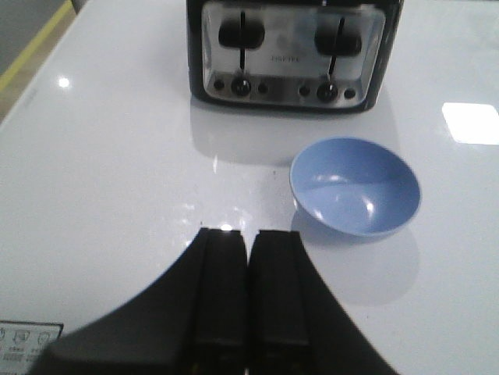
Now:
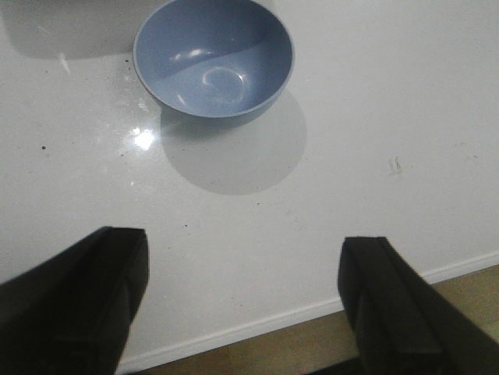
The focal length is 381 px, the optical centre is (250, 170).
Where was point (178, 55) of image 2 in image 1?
[320, 177]
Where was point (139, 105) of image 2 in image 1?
[278, 207]
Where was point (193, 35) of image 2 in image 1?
[333, 164]
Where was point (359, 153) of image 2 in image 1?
[471, 299]
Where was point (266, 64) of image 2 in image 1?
[391, 200]
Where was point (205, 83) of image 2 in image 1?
[337, 202]
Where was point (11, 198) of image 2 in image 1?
[169, 255]
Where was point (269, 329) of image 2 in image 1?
out of view
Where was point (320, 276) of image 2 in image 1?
out of view
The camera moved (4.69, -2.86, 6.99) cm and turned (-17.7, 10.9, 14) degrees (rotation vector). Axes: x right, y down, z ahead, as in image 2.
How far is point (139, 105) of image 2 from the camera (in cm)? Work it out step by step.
Same point in image 1: (278, 207)
Lens distortion: small
Without the rotation = (278, 207) rotated by (17.7, -10.9, -14) degrees = (199, 90)
Shift in x = 199 - 139 = 60 px
Pixels from centre = 199 - 250 = -51 px
Depth = (focal length × move right - pixels from centre × move ahead) / shift = (381 × 4.69 - (-51) × 6.99) / 60 = (1786.89 - (-356.49)) / 60 = 2143.38 / 60 = 35.7 cm
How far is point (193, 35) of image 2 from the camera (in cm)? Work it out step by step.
Same point in image 1: (333, 164)
Lens distortion: small
Without the rotation = (333, 164) rotated by (17.7, -10.9, -14) degrees = (243, 32)
Shift in x = 243 - 193 = 50 px
Pixels from centre = 243 - 250 = -7 px
Depth = (focal length × move right - pixels from centre × move ahead) / shift = (381 × 4.69 - (-7) × 6.99) / 50 = (1786.89 - (-48.93)) / 50 = 1835.82 / 50 = 36.7 cm
